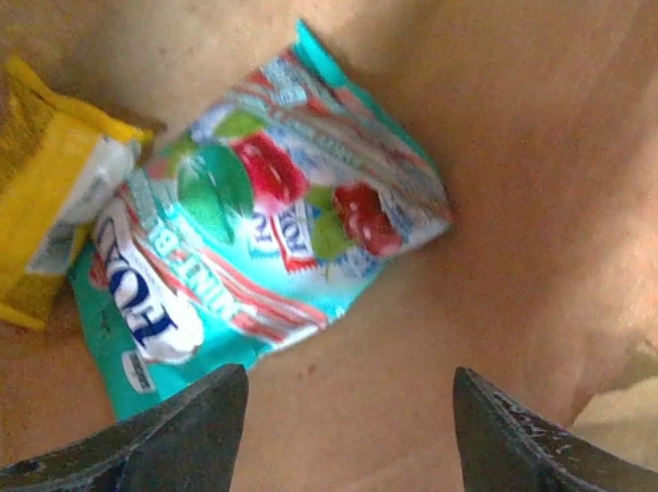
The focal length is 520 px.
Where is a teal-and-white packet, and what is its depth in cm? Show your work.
Pixel: (265, 236)
Edges: (98, 367), (386, 114)
Size in pixels = √((386 − 98)² + (367 − 114)²) = 383 px
True size ≈ 16.4 cm
Depth = focal length × true size ÷ size in pixels = 520 × 16.4 ÷ 383 = 22.3 cm
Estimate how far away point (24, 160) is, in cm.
22.1
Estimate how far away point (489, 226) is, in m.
0.18
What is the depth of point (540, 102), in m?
0.17
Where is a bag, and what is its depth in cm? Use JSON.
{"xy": [265, 209], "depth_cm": 20.2}
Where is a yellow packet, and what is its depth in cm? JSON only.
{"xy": [27, 216], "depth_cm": 22.9}
